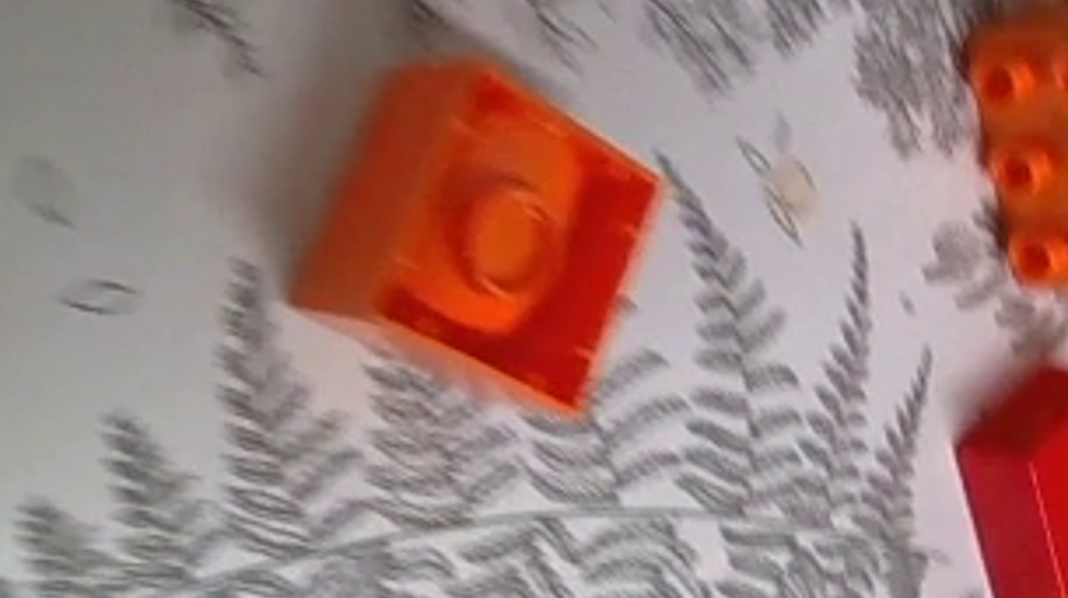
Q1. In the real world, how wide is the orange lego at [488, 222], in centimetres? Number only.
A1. 3.5

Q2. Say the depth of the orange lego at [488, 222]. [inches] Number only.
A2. 6.1

